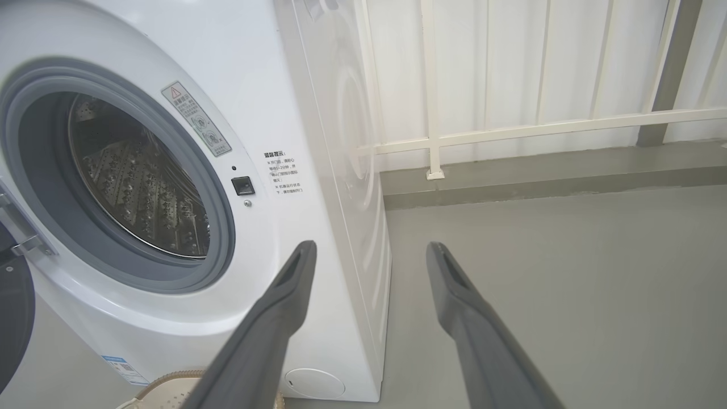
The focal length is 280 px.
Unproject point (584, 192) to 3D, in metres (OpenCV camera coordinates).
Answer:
(0.782, -0.128, 0.964)

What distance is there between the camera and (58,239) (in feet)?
1.387

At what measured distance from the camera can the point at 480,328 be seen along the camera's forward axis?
0.069m

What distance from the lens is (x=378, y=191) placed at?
2.167 ft

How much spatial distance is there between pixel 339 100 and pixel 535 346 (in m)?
0.569

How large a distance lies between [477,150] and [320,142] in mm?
1073

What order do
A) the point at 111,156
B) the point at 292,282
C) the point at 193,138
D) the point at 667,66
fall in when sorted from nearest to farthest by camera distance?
the point at 292,282
the point at 193,138
the point at 111,156
the point at 667,66

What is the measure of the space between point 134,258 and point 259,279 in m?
0.268

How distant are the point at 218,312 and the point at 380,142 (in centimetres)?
92.5

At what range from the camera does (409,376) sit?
1.774ft

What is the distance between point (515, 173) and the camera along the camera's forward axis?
3.495ft

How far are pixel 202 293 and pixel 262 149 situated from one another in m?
0.284

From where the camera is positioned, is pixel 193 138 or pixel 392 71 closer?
pixel 193 138

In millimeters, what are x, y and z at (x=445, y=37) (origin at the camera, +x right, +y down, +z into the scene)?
(286, -665, 951)

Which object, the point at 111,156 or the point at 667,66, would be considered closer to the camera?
the point at 111,156

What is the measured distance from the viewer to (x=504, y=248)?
32.04 inches

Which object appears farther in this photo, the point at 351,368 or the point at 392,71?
the point at 392,71

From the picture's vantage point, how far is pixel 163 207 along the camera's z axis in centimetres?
66.9

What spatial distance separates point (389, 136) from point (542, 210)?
2.077ft

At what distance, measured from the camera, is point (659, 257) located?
2.173ft

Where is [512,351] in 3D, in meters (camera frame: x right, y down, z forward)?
(0.034, 0.028, 0.063)

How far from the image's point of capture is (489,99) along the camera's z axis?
3.347 ft

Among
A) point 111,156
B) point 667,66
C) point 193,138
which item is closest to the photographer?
point 193,138
